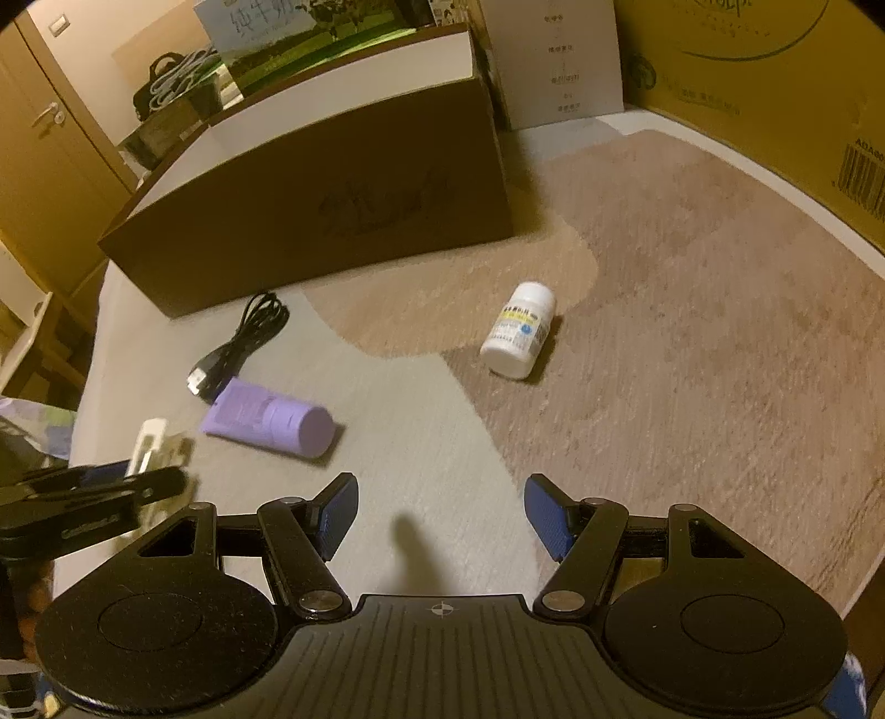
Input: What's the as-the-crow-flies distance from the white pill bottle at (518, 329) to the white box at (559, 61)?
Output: 30.5 centimetres.
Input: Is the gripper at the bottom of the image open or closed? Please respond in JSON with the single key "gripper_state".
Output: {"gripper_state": "open"}
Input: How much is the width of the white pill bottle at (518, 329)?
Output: 2.7 centimetres.
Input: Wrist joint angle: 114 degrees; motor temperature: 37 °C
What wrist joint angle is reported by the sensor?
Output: 114 degrees
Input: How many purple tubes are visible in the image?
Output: There is one purple tube.
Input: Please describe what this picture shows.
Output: A robot gripper faces a covered tabletop on which a white bottle, a purple tube, a coiled black cable and an open brown box are placed, with further boxes behind them.
